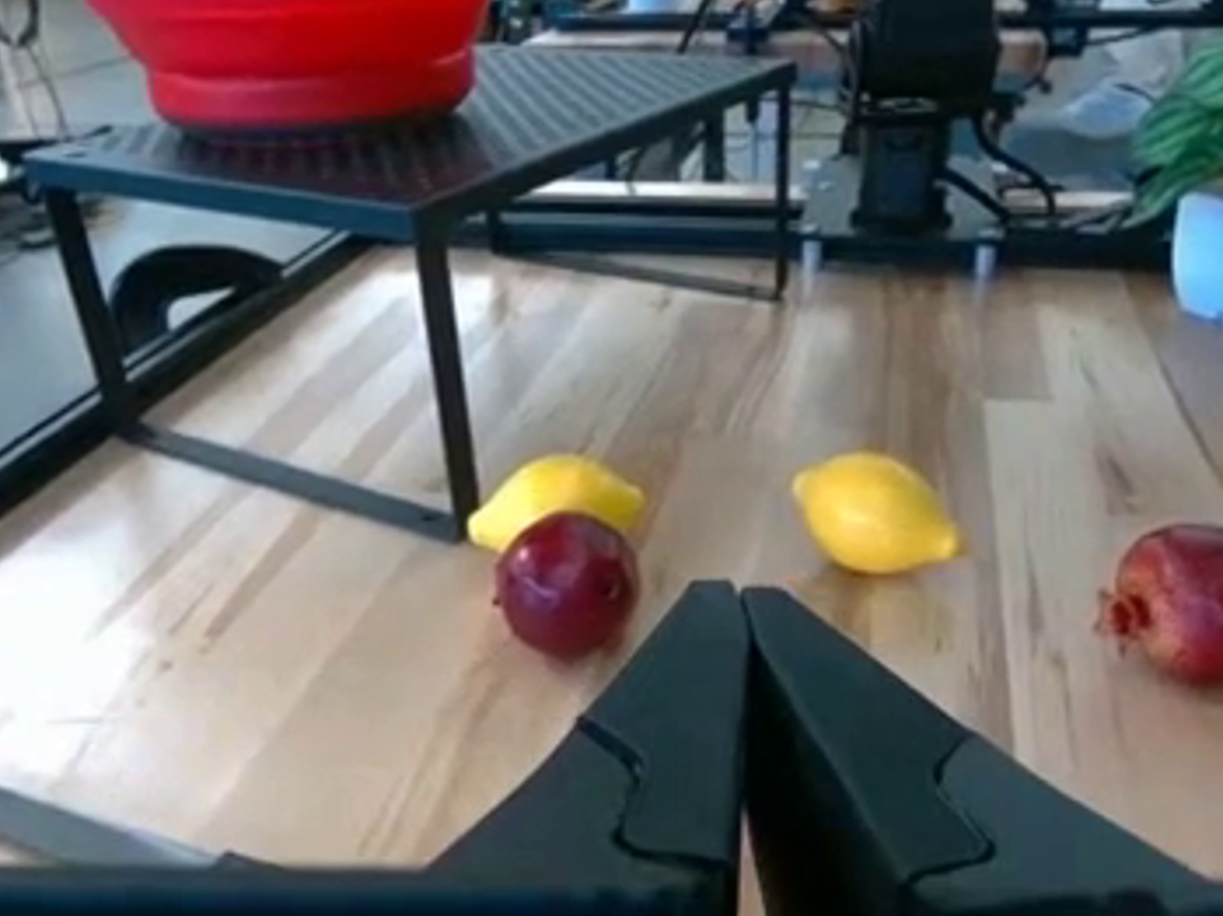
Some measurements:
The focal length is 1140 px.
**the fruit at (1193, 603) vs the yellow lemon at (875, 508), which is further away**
yellow lemon

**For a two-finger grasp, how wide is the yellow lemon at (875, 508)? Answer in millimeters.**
47

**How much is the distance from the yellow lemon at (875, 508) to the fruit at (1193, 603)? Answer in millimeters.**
109

